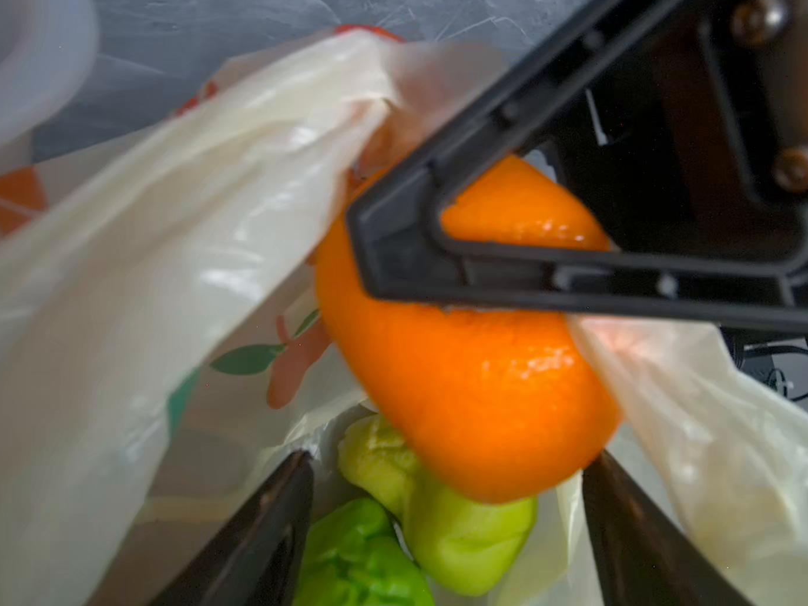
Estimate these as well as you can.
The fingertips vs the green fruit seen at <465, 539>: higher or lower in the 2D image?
higher
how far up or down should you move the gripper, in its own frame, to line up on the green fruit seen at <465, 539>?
0.067 metres down
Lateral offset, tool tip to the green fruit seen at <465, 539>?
0.007 metres to the right
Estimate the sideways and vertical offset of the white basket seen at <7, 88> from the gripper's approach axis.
0.102 metres to the left, 0.077 metres up
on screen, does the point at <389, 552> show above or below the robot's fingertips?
below
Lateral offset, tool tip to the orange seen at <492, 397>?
0.008 metres to the right
